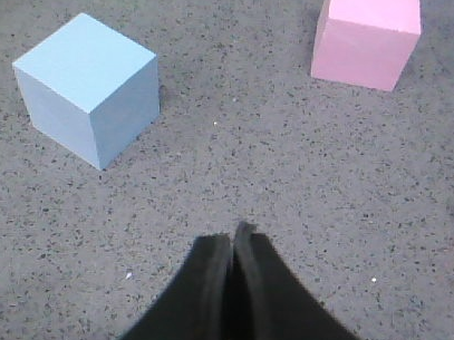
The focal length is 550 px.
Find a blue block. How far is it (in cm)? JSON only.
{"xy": [87, 81], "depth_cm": 31.4}
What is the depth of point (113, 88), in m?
0.313
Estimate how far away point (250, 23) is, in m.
0.441
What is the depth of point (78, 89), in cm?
31.0
